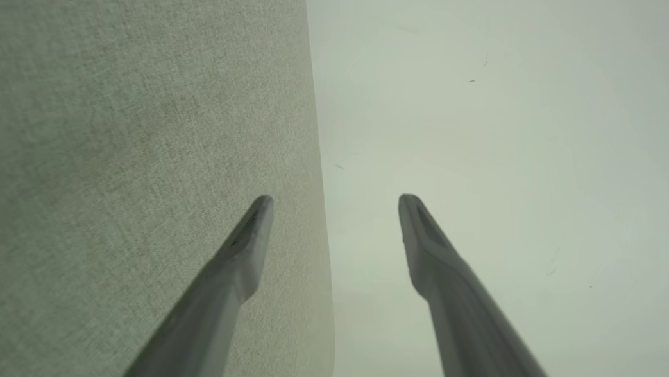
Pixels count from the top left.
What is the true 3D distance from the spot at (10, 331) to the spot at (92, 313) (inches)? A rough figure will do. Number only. 1
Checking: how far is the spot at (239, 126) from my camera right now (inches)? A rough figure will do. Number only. 8
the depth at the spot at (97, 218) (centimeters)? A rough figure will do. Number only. 12
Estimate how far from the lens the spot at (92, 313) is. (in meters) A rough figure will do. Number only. 0.12
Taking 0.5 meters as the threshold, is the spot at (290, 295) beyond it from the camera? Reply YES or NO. NO
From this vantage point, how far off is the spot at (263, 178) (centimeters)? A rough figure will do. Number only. 25
